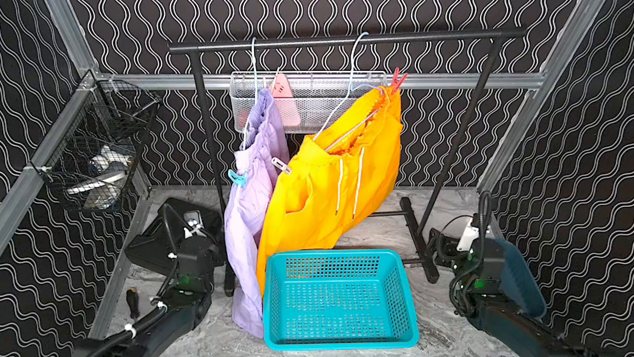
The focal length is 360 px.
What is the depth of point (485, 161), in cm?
118.3
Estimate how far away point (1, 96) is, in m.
0.66
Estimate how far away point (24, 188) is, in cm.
68.5
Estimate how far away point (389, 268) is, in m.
0.95
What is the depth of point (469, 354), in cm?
87.9
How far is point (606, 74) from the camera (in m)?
0.77
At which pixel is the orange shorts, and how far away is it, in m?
(336, 181), 0.806 m
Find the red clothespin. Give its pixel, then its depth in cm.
(397, 82), 79.3 cm
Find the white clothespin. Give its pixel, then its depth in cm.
(276, 162), 63.4 cm
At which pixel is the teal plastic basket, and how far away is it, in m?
(315, 299), 0.972 m
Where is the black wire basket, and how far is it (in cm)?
(89, 167), 86.0 cm
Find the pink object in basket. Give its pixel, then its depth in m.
(285, 105), 0.879 m
